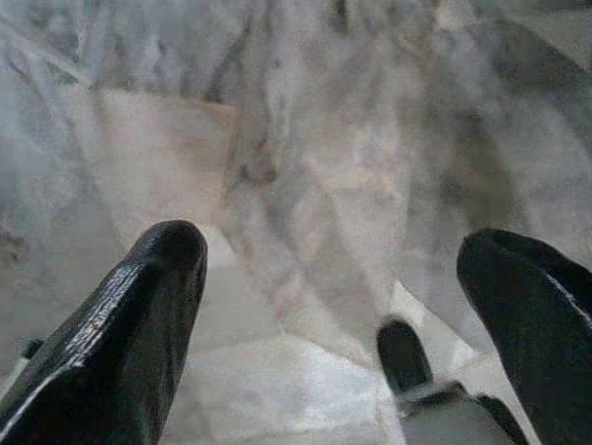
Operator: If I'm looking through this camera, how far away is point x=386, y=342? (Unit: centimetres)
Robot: Point x=386, y=342 sits about 59.2 centimetres away.
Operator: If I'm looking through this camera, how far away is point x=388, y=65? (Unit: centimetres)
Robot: Point x=388, y=65 sits about 68.0 centimetres away.
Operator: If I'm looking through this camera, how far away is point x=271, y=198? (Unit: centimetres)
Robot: Point x=271, y=198 sits about 69.4 centimetres away.
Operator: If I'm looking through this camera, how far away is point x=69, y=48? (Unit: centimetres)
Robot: Point x=69, y=48 sits about 76.1 centimetres away.
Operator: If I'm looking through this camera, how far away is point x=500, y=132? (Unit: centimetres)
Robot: Point x=500, y=132 sits about 65.0 centimetres away.
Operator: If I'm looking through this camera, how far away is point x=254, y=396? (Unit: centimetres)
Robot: Point x=254, y=396 sits about 67.5 centimetres away.
